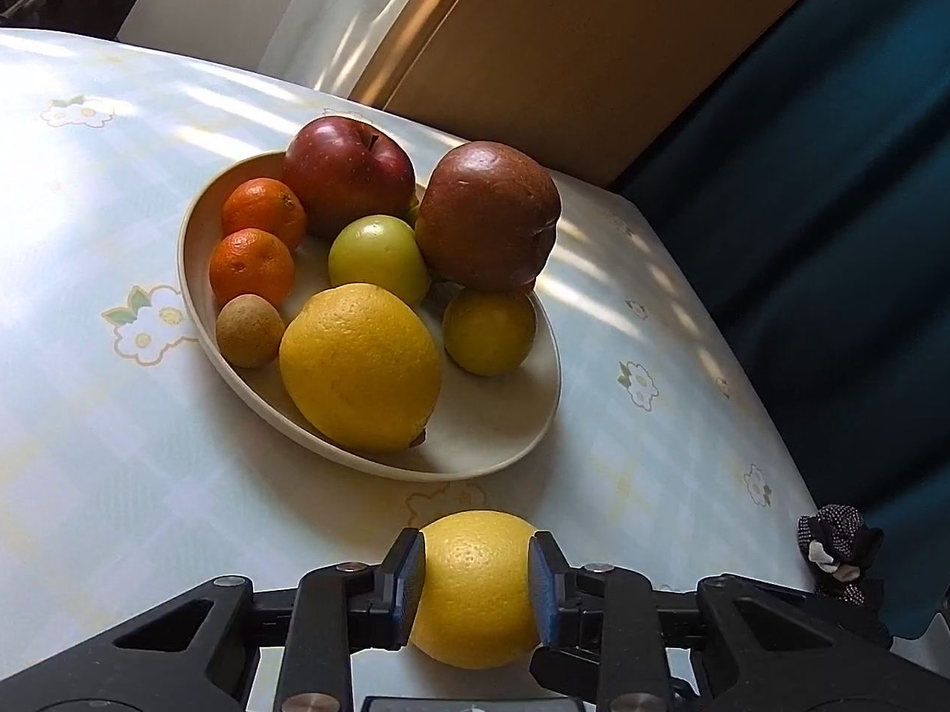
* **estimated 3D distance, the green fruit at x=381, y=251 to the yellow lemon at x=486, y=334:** 6.5 centimeters.
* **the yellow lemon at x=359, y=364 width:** 6.0 centimeters.
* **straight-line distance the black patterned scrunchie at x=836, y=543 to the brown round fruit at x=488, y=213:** 37.9 centimeters.
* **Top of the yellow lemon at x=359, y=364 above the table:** 5.8 centimeters.
